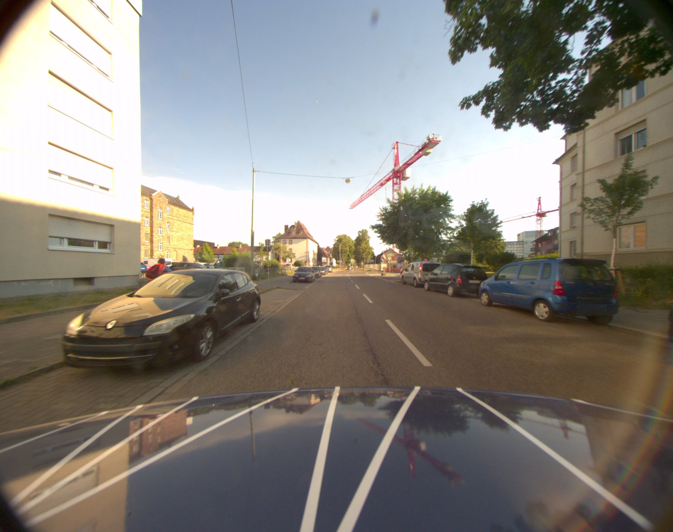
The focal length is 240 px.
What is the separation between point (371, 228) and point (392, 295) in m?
15.8

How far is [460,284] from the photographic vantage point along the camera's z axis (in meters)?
10.5

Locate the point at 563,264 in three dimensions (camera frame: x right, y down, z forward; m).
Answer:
(25.47, -0.44, 26.63)

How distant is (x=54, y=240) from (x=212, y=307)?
10.5 meters

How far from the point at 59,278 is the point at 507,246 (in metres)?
49.6

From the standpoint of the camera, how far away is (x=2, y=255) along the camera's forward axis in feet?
25.9

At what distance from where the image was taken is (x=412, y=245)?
27.3m

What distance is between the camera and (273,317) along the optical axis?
25.5 ft

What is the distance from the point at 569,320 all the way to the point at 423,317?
3.50 m

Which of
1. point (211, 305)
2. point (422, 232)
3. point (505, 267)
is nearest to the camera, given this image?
point (211, 305)

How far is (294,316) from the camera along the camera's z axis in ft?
25.7

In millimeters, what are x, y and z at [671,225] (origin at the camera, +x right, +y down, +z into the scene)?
(18083, -2335, 12830)

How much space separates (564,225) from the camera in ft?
87.9

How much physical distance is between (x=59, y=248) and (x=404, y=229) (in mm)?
26174

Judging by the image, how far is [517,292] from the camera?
272 inches

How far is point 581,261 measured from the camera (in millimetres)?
17426

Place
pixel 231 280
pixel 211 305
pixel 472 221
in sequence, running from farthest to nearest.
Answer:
pixel 472 221
pixel 231 280
pixel 211 305

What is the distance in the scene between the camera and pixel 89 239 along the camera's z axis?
1059cm

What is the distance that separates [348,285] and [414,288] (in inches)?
248

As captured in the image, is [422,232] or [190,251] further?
[190,251]

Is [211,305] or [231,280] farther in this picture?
[231,280]

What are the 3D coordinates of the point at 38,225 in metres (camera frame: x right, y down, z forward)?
(-11.12, -1.60, 8.78)

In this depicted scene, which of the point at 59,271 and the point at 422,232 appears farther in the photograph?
the point at 422,232
